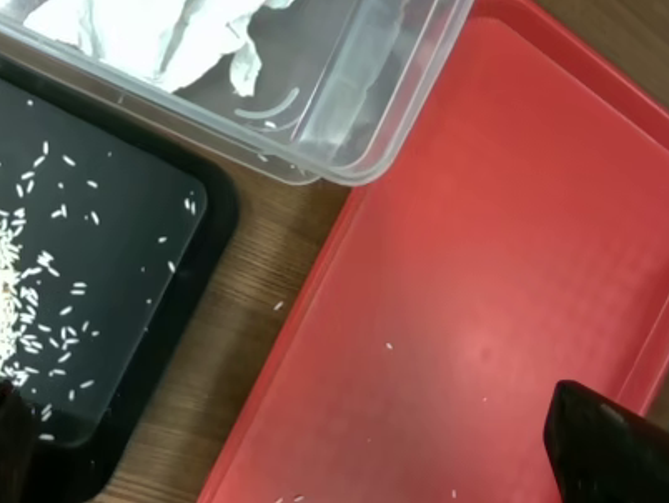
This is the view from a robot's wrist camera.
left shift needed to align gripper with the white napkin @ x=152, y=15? Yes
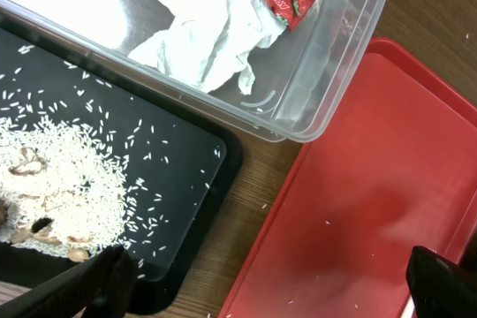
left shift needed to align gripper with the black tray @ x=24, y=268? Yes
